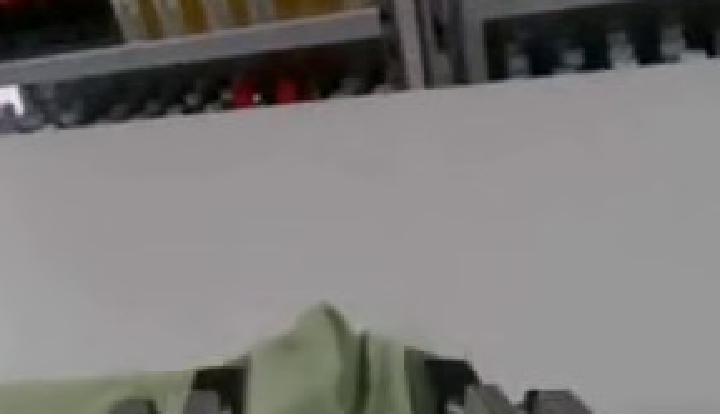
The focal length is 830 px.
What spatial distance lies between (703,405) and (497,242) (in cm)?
14.2

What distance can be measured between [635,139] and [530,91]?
10.7 centimetres

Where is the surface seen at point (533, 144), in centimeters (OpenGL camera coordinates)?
(10.5, 3.9, -51.7)

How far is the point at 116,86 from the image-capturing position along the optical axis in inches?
60.04

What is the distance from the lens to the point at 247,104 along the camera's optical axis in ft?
4.167

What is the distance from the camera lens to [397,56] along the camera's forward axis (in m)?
1.076

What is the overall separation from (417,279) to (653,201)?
129mm

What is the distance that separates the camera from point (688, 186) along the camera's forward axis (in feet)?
1.443

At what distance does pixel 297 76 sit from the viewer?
1.318 m

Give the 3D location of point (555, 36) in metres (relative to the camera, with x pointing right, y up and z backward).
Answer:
(0.297, 0.261, -1.288)

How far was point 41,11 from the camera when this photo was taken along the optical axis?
128.0cm

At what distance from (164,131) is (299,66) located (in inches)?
28.18

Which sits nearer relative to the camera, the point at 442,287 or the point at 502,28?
the point at 442,287

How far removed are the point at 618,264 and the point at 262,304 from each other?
0.174 metres

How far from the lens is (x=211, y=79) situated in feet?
4.813

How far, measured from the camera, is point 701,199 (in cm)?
42.8

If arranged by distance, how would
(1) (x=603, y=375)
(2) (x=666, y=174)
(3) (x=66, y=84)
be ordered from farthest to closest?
1. (3) (x=66, y=84)
2. (2) (x=666, y=174)
3. (1) (x=603, y=375)

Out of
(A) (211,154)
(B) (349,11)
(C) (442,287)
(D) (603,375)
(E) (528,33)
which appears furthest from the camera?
(E) (528,33)

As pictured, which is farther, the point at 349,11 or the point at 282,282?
the point at 349,11

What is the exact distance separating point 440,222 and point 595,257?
8.9 centimetres

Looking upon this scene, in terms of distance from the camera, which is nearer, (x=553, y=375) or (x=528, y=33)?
(x=553, y=375)

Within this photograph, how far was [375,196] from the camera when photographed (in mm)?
499

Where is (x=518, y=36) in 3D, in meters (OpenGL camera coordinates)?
(0.243, 0.265, -1.306)
